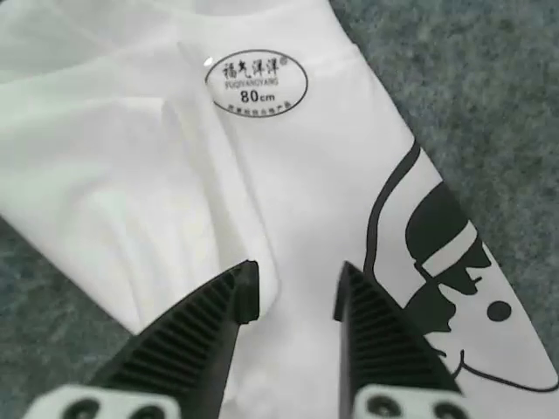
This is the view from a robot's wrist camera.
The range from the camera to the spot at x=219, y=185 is 0.155 metres.
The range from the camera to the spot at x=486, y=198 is 0.175 metres.
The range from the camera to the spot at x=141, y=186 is 0.153 metres.
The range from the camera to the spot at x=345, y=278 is 0.123 metres.
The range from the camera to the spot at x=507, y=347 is 0.188 metres.
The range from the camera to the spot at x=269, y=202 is 0.164 metres.
